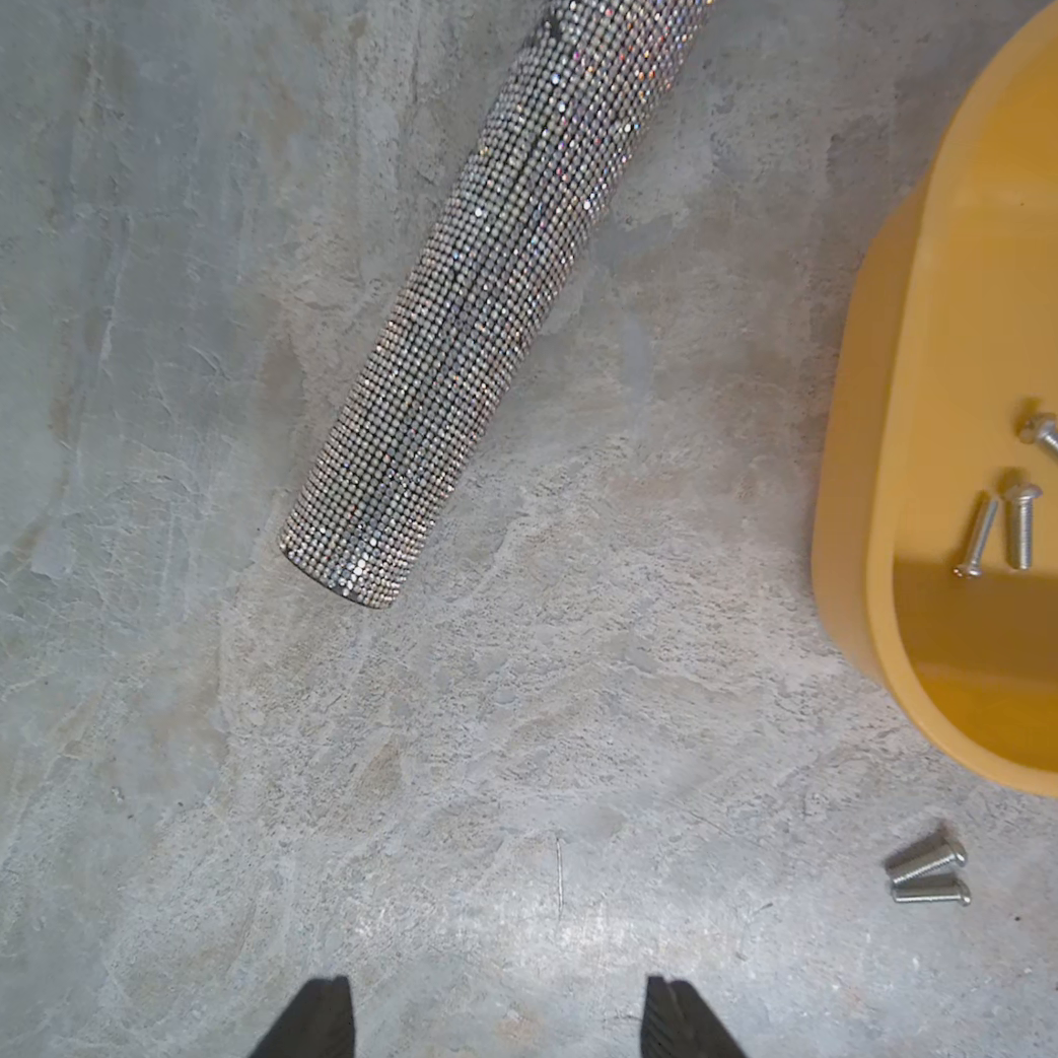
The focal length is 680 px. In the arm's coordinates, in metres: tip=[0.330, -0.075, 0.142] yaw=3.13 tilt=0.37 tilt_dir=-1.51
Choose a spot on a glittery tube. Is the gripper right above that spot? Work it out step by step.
Glittery tube: at (598, 65)
Going straight down, the gripper lands at: (517, 732)
Error right in the picture ≈ 0.021 m
Error up in the picture ≈ 0.166 m
Picture right, in the arm's axes = (cos(yaw), sin(yaw)) = (cos(3.13), sin(3.13)) = (-1.000, 0.012)
Picture up, in the arm's axes = (-sin(yaw), cos(yaw)) = (-0.012, -1.000)
Move = error right * picture right + error up * picture up = 0.021 * (-1.000, 0.012) + 0.166 * (-0.012, -1.000) = (-0.023, -0.166) m
New position = tip + move = (0.330, -0.075) + (-0.023, -0.166) = (0.307, -0.241) m
Distance to move = sqrt((-0.023)^2 + (-0.166)^2) = 0.168 m
Lined up (within 0.02 m)? 0.168 >= 0.02, so no
